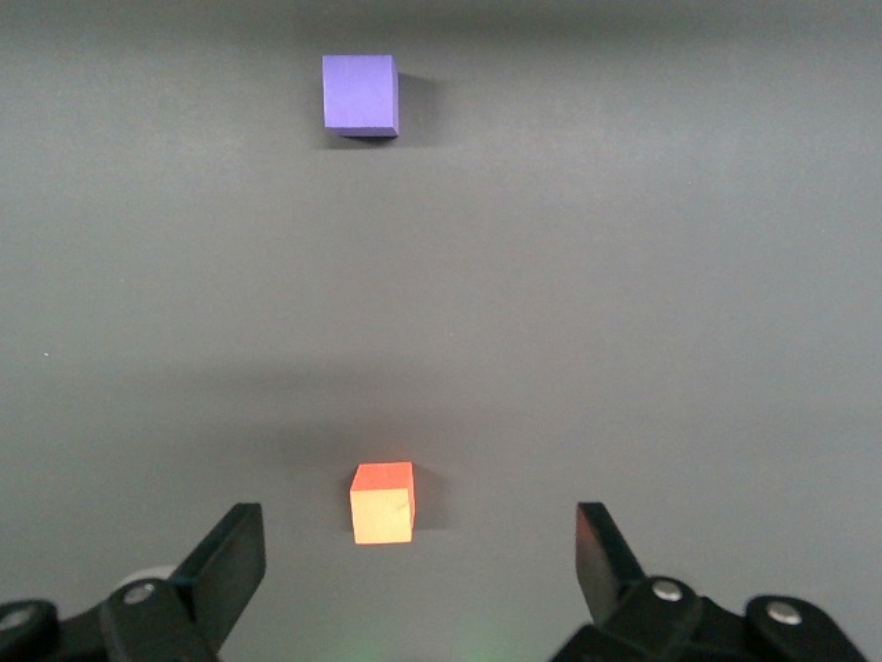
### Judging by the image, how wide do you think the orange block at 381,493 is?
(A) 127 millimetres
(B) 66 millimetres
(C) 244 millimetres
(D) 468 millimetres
(B)

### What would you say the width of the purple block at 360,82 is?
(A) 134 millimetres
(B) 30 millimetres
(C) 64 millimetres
(C)

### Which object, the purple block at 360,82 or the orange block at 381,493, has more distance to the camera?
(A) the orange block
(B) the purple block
(A)

